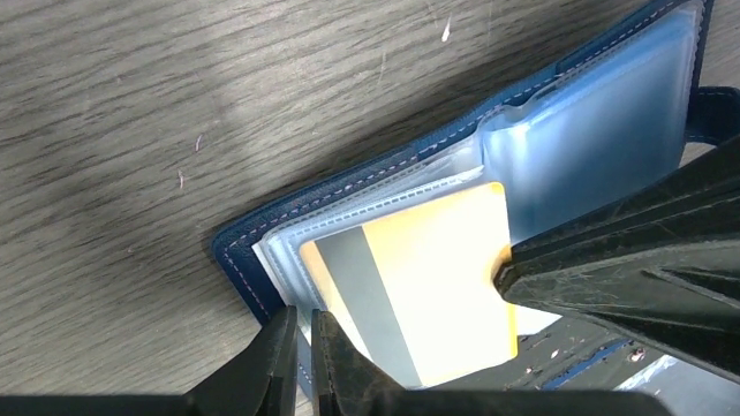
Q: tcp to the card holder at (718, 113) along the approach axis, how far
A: The gripper's remaining advance to be level with the card holder at (718, 113) is 4.8 cm.
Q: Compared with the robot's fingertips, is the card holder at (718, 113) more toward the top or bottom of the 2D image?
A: The card holder at (718, 113) is closer to the top edge than the robot's fingertips.
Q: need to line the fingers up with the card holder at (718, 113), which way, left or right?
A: In the photo, the card holder at (718, 113) is found to the right of the gripper.
